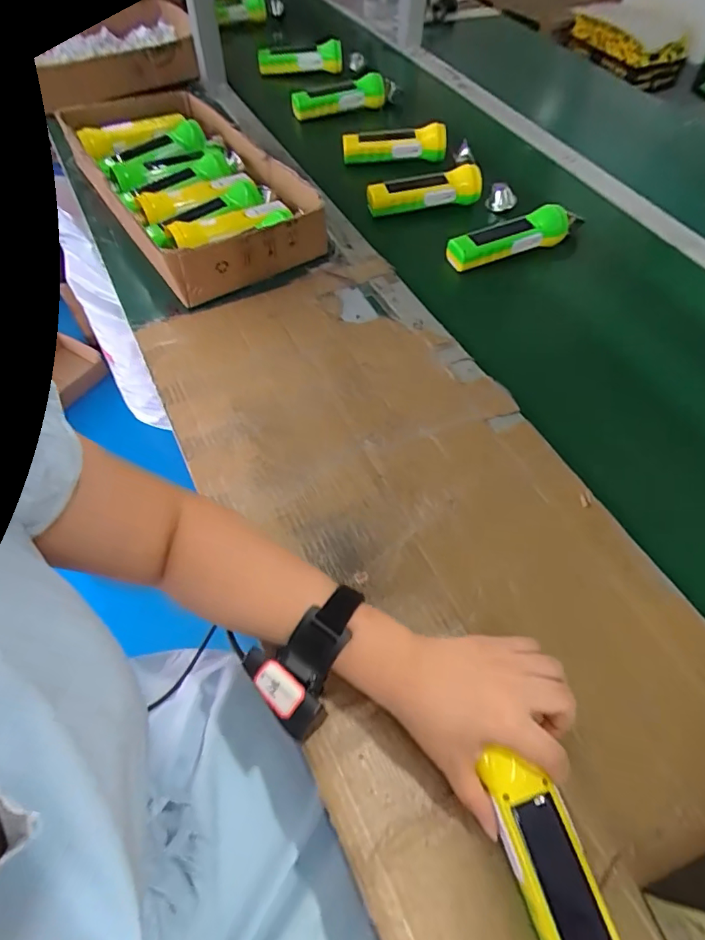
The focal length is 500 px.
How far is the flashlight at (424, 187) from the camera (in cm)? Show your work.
Edges: (367, 206), (482, 181)
Actual size: about 17.5 cm
Size in pixels = sqrt((482 - 367)^2 + (206 - 181)^2) = 118 px
Distance = focal length * actual size / size in pixels = 500 * 17.5 / 118 = 74.2 cm
